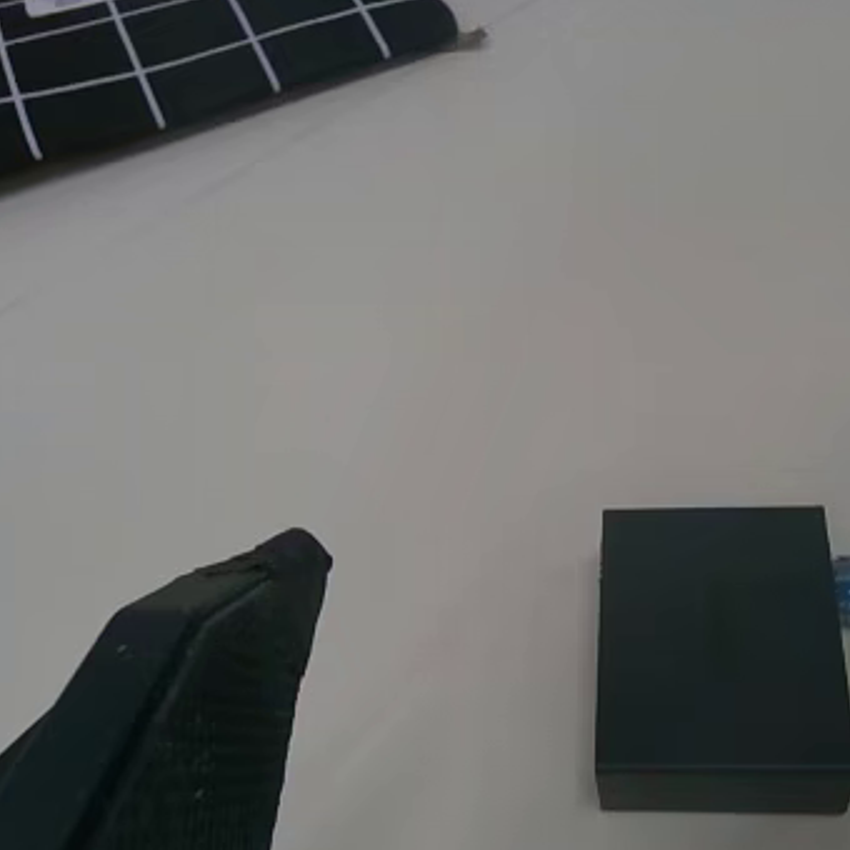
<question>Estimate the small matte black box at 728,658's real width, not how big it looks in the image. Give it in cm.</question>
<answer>4.3</answer>
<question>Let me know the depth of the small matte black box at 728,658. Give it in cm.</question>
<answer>17.6</answer>
